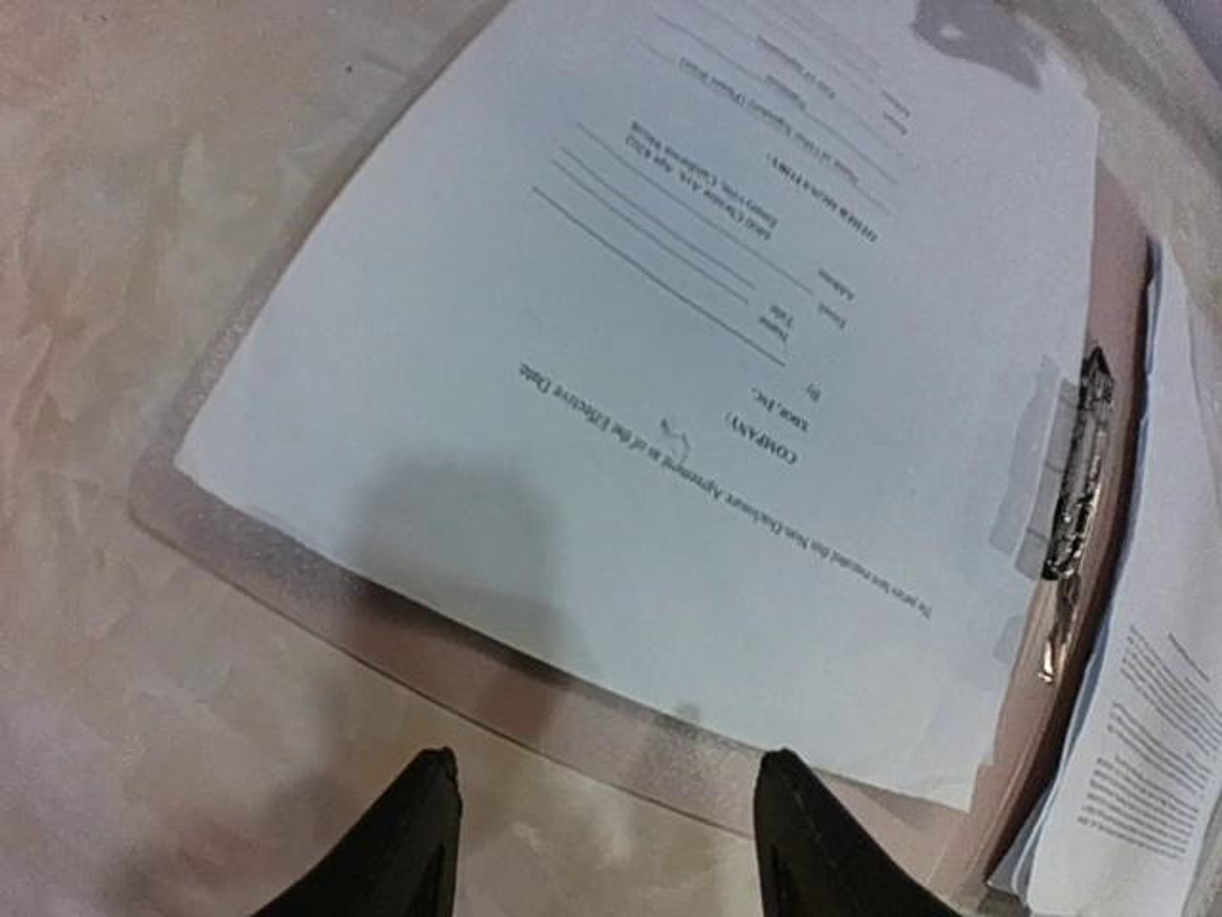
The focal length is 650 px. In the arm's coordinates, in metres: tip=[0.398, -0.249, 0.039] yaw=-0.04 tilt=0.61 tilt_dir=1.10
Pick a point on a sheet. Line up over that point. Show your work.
Sheet: at (659, 367)
Going straight down, the gripper lands at: (557, 718)
Gap right in the image ~ 0.022 m
Gap up in the image ~ 0.075 m
Image right, in the arm's axes = (cos(yaw), sin(yaw)) = (cos(-0.04), sin(-0.04)) = (0.999, -0.040)
Image up, in the arm's axes = (-sin(yaw), cos(yaw)) = (0.040, 0.999)
Move = gap right * image right + gap up * image up = 0.022 * (0.999, -0.040) + 0.075 * (0.040, 0.999) = (0.025, 0.074) m
New position = tip + move = (0.398, -0.249) + (0.025, 0.074) = (0.423, -0.175) m
Distance to move = sqrt(0.025**2 + 0.074**2) = 0.078 m
Lined up before the move (within 0.02 m)? 0.078 >= 0.02, so no
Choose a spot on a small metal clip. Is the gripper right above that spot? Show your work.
Small metal clip: at (1096, 396)
Going straight down, the gripper lands at: (557, 718)
Gap right in the image ~ 0.194 m
Gap up in the image ~ 0.083 m
Image right, in the arm's axes = (cos(yaw), sin(yaw)) = (cos(-0.04), sin(-0.04)) = (0.999, -0.040)
Image up, in the arm's axes = (-sin(yaw), cos(yaw)) = (0.040, 0.999)
Move = gap right * image right + gap up * image up = 0.194 * (0.999, -0.040) + 0.083 * (0.040, 0.999) = (0.197, 0.075) m
New position = tip + move = (0.398, -0.249) + (0.197, 0.075) = (0.595, -0.174) m
Distance to move = sqrt(0.197**2 + 0.075**2) = 0.211 m
Lined up (within 0.02 m)? 0.211 >= 0.02, so no
